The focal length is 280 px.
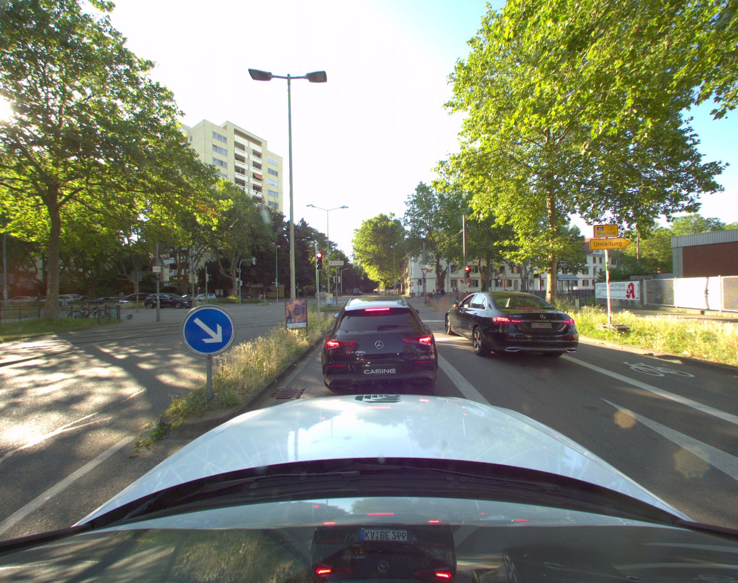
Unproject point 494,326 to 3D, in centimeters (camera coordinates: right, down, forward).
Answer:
(242, 73, 555)

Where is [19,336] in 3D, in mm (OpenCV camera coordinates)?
(-13808, 1806, 10739)

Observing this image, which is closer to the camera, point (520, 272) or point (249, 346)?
point (249, 346)

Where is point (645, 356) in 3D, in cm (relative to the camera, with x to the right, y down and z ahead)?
(602, 147, 614)

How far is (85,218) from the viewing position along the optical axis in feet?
52.3

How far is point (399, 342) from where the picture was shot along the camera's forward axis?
3.79 m

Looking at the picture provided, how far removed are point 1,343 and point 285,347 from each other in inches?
457

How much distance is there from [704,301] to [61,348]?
1021 inches

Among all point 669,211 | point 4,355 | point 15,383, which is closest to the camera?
point 15,383

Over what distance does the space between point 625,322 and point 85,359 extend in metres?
16.5

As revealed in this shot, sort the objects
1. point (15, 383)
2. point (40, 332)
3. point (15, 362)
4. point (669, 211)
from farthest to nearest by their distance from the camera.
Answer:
point (669, 211)
point (40, 332)
point (15, 362)
point (15, 383)

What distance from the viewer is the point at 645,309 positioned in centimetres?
1644

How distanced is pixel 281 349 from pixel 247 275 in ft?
184

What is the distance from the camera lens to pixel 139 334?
11438mm

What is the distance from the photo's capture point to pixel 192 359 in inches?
263

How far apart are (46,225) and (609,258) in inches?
4037

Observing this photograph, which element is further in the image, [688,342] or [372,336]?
[688,342]

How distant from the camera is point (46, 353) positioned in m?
7.70

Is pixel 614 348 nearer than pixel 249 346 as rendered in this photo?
No

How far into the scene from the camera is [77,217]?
15580mm

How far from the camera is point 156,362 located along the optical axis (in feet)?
21.2

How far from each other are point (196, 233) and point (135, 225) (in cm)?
2231

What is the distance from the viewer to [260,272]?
53935mm
